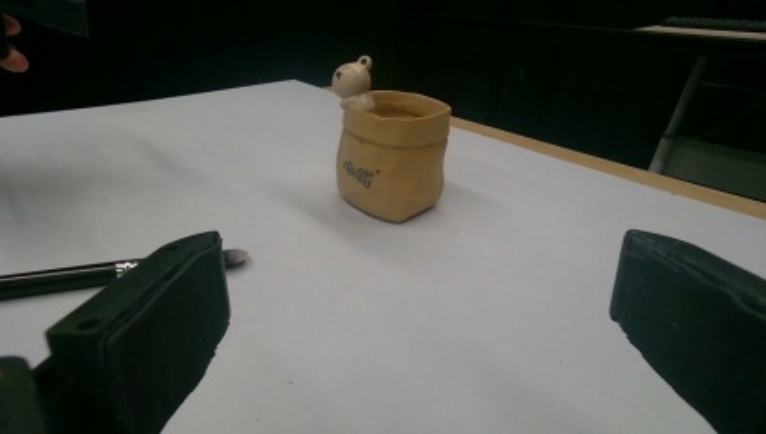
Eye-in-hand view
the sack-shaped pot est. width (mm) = 77
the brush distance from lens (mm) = 207
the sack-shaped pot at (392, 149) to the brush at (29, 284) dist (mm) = 217
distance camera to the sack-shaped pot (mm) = 261
